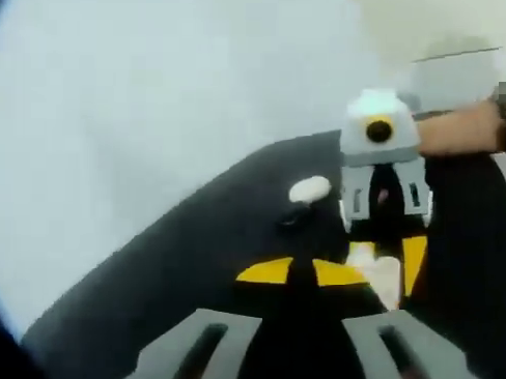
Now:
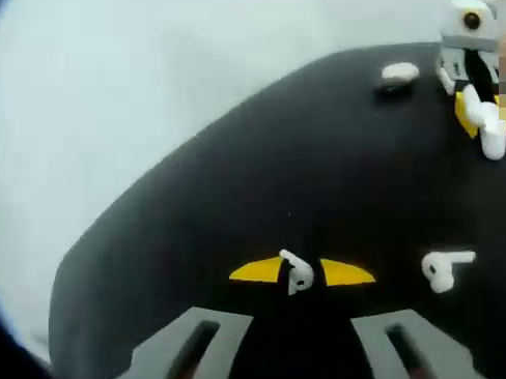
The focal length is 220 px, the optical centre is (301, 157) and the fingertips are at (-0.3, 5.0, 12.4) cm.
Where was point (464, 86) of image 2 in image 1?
[360, 226]
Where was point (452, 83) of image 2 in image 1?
[348, 224]
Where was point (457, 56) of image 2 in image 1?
[363, 179]
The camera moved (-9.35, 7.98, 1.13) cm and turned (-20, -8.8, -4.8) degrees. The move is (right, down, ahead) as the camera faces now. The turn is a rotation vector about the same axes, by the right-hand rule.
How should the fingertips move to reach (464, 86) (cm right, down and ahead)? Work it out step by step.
In image 1: (360, 226)
Lens distortion: too large to triangulate
Depth ≈ 18.0 cm
Right of the camera ≈ 17.5 cm
Down from the camera ≈ -7.7 cm
Offset = (right, down, depth) - fingertips = (17.5, -7.7, 18.0) - (-0.3, 5.0, 12.4) = (17.8, -12.7, 5.6) cm
Is that point where the fingertips would close? no
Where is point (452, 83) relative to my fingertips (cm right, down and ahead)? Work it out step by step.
In image 1: (348, 224)
Lens distortion: too large to triangulate
Depth ≈ 19.2 cm
Right of the camera ≈ 16.8 cm
Down from the camera ≈ -8.3 cm
Offset = (right, down, depth) - fingertips = (16.8, -8.3, 19.2) - (-0.3, 5.0, 12.4) = (17.1, -13.3, 6.8) cm
Is that point where the fingertips would close? no
